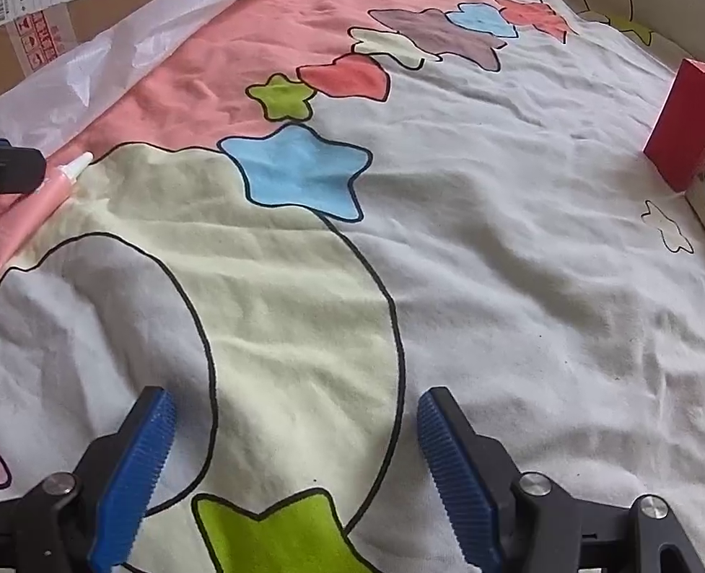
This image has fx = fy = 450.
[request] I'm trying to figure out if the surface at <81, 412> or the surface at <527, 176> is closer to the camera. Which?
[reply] The nearer to the camera, of the surface at <81, 412> and the surface at <527, 176>, is the surface at <81, 412>.
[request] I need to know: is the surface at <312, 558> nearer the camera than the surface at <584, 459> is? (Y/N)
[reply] Y.
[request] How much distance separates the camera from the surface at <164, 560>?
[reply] The estimated depth of the surface at <164, 560> from the camera is 9.1 centimeters.
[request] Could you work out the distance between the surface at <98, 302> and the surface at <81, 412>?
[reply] The real-world distance between the surface at <98, 302> and the surface at <81, 412> is approximately 3.8 centimeters.
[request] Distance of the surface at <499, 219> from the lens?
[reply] The estimated depth of the surface at <499, 219> from the camera is 16.3 centimeters.
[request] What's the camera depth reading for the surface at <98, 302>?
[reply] The distance from the camera to the surface at <98, 302> is 12.8 centimeters.
